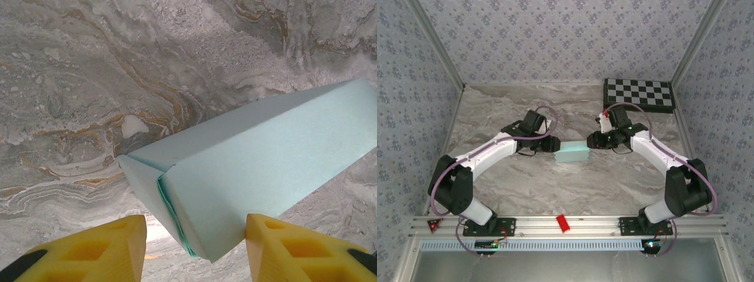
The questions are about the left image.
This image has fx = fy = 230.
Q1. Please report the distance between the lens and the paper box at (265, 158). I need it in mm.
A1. 108 mm from the camera.

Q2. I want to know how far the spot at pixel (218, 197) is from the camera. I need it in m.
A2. I'd say 0.096 m.

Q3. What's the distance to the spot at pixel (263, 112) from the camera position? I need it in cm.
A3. About 14.4 cm from the camera.

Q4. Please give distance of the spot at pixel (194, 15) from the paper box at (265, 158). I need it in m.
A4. Estimated: 0.161 m.

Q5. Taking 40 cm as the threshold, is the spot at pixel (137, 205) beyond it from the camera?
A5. No

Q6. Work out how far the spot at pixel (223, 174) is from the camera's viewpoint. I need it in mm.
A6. It's 99 mm away.

